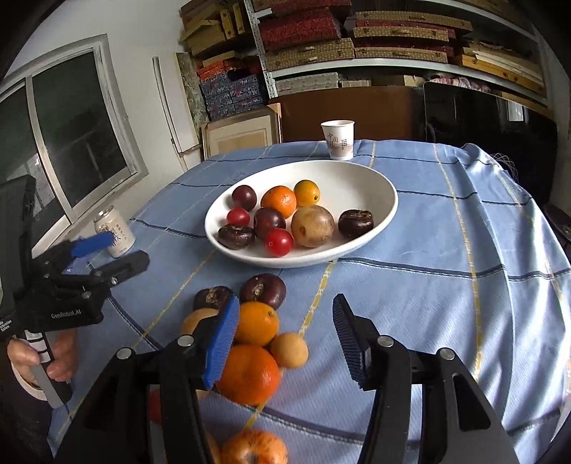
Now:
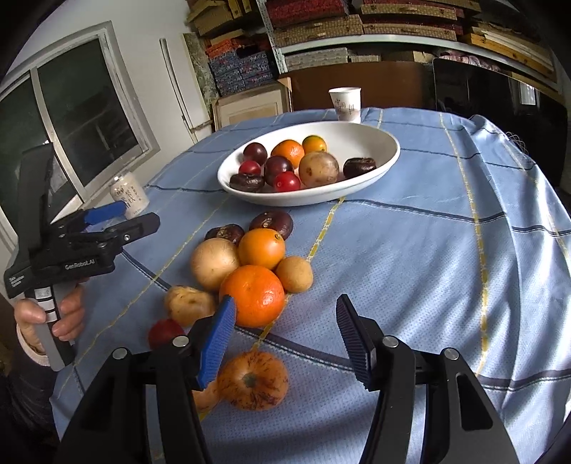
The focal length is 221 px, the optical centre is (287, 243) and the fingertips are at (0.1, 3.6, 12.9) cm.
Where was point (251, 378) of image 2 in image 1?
[253, 456]
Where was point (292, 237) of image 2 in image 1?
[285, 305]
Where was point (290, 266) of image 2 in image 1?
[284, 345]
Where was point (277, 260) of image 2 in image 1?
[271, 337]
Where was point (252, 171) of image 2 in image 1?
[241, 221]
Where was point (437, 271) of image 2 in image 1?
[432, 339]
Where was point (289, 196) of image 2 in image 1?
[281, 261]
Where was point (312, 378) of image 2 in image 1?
[310, 448]
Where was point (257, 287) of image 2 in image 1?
[252, 371]
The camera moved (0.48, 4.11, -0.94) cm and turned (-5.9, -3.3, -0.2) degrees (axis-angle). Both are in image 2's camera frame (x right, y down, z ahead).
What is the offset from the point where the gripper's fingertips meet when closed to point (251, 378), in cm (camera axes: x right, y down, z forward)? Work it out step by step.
In image 1: (253, 456)
Lens distortion: too large to triangulate
Depth by eye ≈ 10.4 cm
Right of the camera ≈ -1.9 cm
Down from the camera ≈ 7.4 cm
From the fingertips = (right, down, depth) − fingertips = (-1.9, 7.4, 10.4) − (0.1, 3.6, 12.9) = (-2.0, 3.8, -2.5) cm
Would the fingertips close on that exact spot? no
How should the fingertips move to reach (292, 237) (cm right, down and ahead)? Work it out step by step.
In image 1: (285, 305)
Lens distortion: small
With the camera's turn undone = (285, 305) rotated by (5.9, 3.3, 0.2) degrees = (297, 281)
Parallax in y = 281 − 237 = 44 px
Pixels from centre = 281 − 243 = 38 px
Depth = (focal length × move down − pixels from centre × move ahead) / parallax = (221 × 4.11 − 38 × (-0.94)) / 44 = (908.31 − (-35.72)) / 44 = 944.03 / 44 = 21.5 cm
Right of the camera = (x − centre x) × depth / focal length = (292 − 287) × 21.5 / 221 = 0.5 cm
Down from the camera = (y − centre y) × depth / focal length = (237 − 243) × 21.5 / 221 = -0.6 cm
From the fingertips = (right, down, depth) − fingertips = (0.5, -0.6, 21.5) − (0.1, 3.6, 12.9) = (0.4, -4.2, 8.6) cm
Would the fingertips close on that exact spot? no
